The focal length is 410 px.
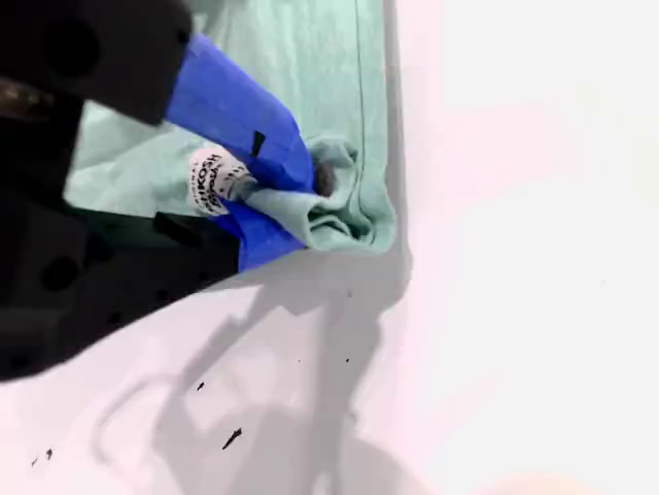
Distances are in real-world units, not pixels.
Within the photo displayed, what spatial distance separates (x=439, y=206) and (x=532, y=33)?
6.6 cm

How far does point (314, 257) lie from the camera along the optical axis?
0.480 feet

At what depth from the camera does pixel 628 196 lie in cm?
12.1

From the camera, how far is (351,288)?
5.72 inches

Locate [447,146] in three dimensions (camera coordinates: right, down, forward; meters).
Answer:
(0.040, -0.037, 0.141)

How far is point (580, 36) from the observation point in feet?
0.425

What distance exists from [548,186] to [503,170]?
0.015 metres

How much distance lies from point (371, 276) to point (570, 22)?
106 mm

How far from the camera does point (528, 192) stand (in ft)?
0.428

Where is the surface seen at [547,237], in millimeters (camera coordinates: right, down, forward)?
(68, -5, 127)

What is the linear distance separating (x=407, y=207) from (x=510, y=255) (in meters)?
0.037

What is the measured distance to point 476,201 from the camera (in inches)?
5.35

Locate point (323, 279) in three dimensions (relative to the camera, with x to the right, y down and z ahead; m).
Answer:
(-0.003, 0.010, 0.145)

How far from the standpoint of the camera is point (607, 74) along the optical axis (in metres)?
0.126

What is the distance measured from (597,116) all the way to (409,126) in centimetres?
5.9

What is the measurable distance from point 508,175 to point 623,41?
53 millimetres

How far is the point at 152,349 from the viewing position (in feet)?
0.518

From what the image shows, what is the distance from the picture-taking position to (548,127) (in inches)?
5.13
